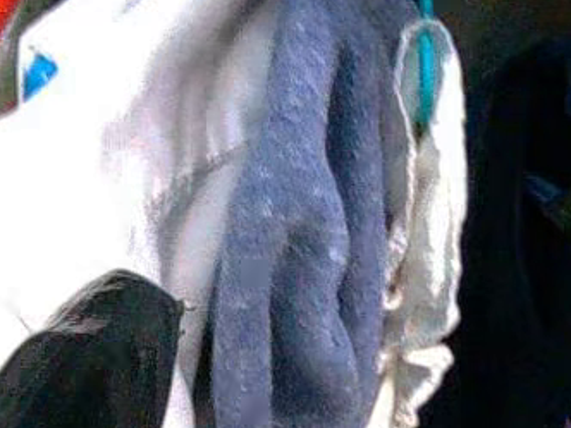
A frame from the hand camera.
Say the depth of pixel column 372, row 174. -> 152 mm
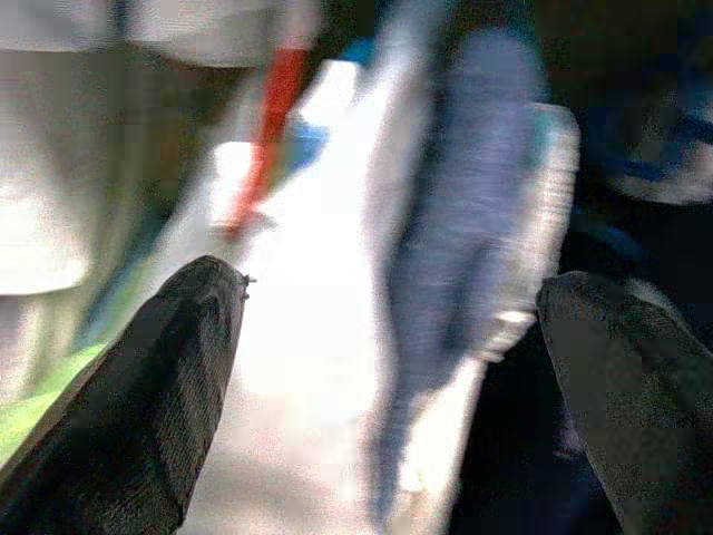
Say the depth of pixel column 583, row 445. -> 86 mm
